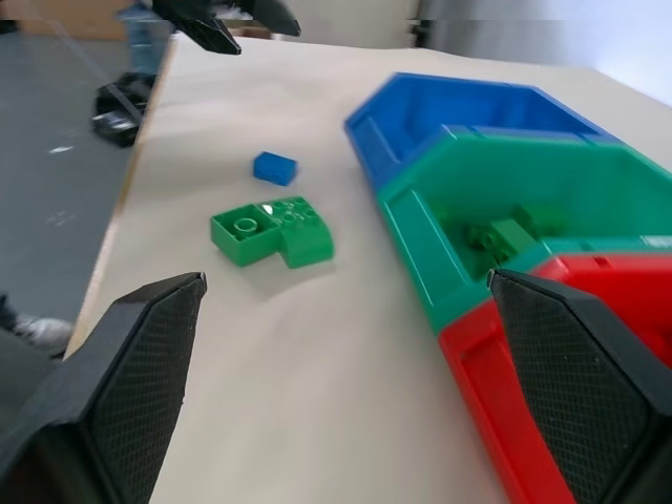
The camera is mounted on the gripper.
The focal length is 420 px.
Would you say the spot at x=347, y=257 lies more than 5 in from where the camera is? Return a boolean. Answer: True
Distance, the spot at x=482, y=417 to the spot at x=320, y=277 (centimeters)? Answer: 12.1 cm
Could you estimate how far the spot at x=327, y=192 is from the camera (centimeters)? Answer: 32.8 cm
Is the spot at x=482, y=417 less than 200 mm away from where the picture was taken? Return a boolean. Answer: True
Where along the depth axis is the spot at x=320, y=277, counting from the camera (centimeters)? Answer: 25.3 cm
